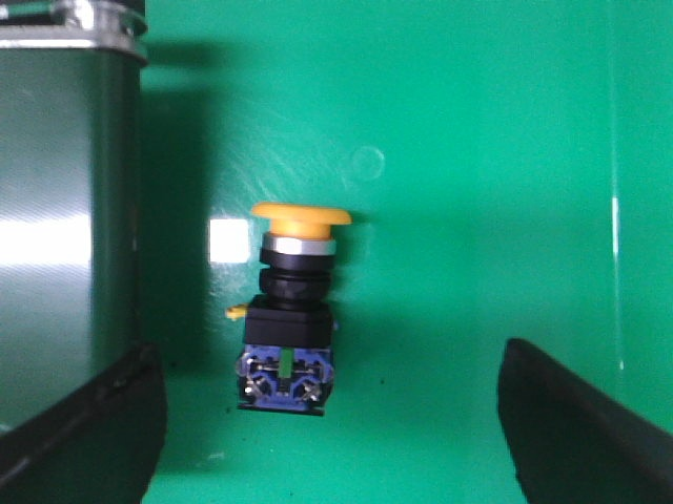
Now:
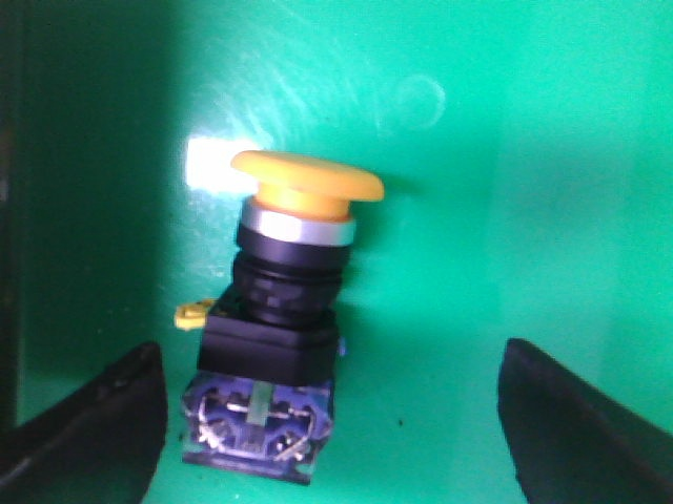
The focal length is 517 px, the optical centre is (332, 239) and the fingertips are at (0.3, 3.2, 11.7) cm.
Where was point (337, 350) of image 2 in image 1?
[332, 325]
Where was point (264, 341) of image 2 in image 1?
[285, 321]
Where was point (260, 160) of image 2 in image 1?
[271, 205]
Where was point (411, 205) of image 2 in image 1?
[372, 230]
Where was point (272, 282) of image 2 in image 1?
[287, 282]
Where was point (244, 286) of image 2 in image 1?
[269, 286]
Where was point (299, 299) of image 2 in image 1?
[305, 291]
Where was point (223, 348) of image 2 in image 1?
[259, 328]
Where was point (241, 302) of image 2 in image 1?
[266, 301]
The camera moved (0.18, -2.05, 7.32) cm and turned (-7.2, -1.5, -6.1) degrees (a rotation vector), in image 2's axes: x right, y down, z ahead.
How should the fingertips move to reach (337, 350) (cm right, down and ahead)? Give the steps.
In image 1: (332, 325)
Lens distortion: small
Corrected for the turn = (332, 325) rotated by (7.2, 1.5, 6.1) degrees = (340, 260)
Disparity in y = 260 - 350 = -90 px
Pixels from centre = 260 - 239 = 21 px
Depth = (focal length * move down - pixels from centre * move ahead) / disparity = (517 * (-2.05) - 21 * 7.32) / (-90) = (-1059.85 - 153.72) / (-90) = -1213.57 / (-90) = 13.5 cm
Right of the camera = (x - centre x) * depth / focal length = (337 - 332) * 13.5 / 517 = 0.1 cm
Down from the camera = (y - centre y) * depth / focal length = (350 - 239) * 13.5 / 517 = 2.9 cm
From the fingertips = (right, down, depth) - fingertips = (0.1, 2.9, 13.5) - (0.3, 3.2, 11.7) = (-0.2, -0.3, 1.8) cm
Between the fingers? no
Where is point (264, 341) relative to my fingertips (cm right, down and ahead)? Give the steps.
In image 1: (285, 321)
Lens distortion: small
Corrected for the turn = (285, 321) rotated by (7.2, 1.5, 6.1) degrees = (294, 251)
Disparity in y = 251 - 341 = -90 px
Pixels from centre = 251 - 239 = 12 px
Depth = (focal length * move down - pixels from centre * move ahead) / disparity = (517 * (-2.05) - 12 * 7.32) / (-90) = (-1059.85 - 87.84) / (-90) = -1147.69 / (-90) = 12.8 cm
Right of the camera = (x - centre x) * depth / focal length = (264 - 332) * 12.8 / 517 = -1.7 cm
Down from the camera = (y - centre y) * depth / focal length = (341 - 239) * 12.8 / 517 = 2.5 cm
From the fingertips = (right, down, depth) - fingertips = (-1.7, 2.5, 12.8) - (0.3, 3.2, 11.7) = (-2.0, -0.7, 1.1) cm
Between the fingers? maybe
